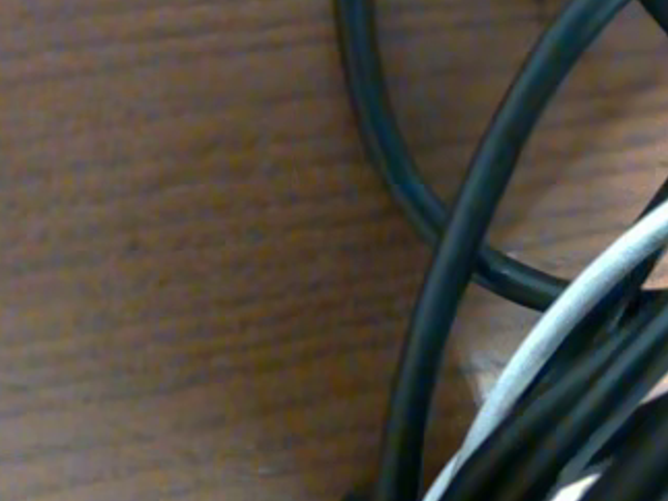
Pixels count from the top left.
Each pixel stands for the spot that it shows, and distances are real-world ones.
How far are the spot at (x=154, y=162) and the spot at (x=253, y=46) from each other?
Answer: 1.8 centimeters
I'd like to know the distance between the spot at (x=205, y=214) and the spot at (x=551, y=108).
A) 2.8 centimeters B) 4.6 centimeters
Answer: B)
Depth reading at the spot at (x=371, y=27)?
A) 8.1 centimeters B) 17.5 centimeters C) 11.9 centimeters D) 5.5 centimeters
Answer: A)
